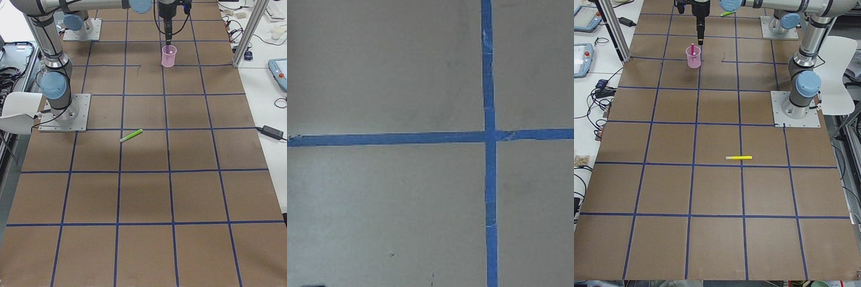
how far is it the spot at <373, 265> to the spot at <460, 89>
Report lengths in mm. Use a full sentence. -> The distance separating the spot at <373, 265> and the spot at <460, 89> is roughly 184 mm.
Estimate the distance between the camera and the spot at <405, 220>. Report lengths in mm. Use a full sentence. -> The spot at <405, 220> has a depth from the camera of 498 mm.
How far off is the spot at <460, 89> from whoever took this picture? Report lengths in mm. Use a full sentence. -> The depth of the spot at <460, 89> is 482 mm.
Tell me the distance between the spot at <436, 261> and the spot at <292, 261>. Report lengths in mm. Use a full sentence. -> The spot at <292, 261> lies at a distance from the spot at <436, 261> of about 136 mm.
So how far away from us is the spot at <292, 261> in this picture? Report lengths in mm. Use a full sentence. -> From the viewpoint of this photo, the spot at <292, 261> is 506 mm away.
What's the length of the vector from the spot at <474, 230> to the spot at <405, 220>? Report lengths in mm. Use a full sentence. -> distance from the spot at <474, 230> to the spot at <405, 220> is roughly 66 mm
Along the viewing direction, how far away is the spot at <373, 265>? Report lengths in mm. Use a full sentence. -> The estimated depth of the spot at <373, 265> from the camera is 504 mm.
Guess how far the spot at <474, 230> is from the lens. Report lengths in mm. Use a full sentence. -> The camera depth at the spot at <474, 230> is 498 mm.
